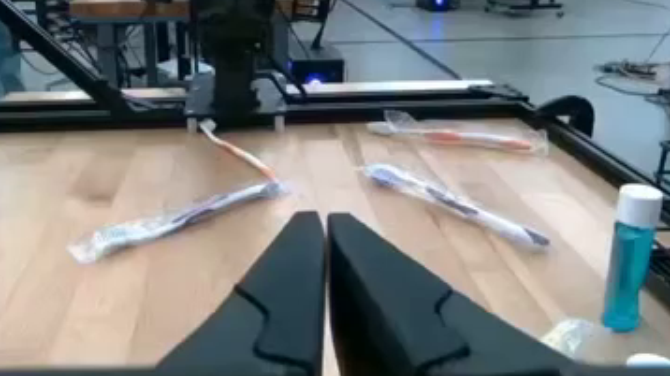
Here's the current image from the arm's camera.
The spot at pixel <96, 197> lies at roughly 55.6 centimeters from the camera.
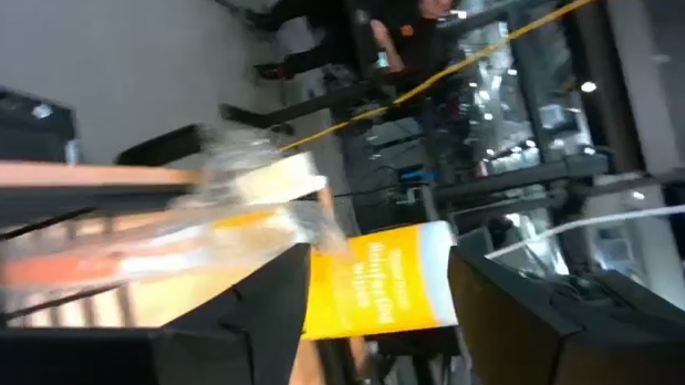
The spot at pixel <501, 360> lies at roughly 7.5 centimeters from the camera.
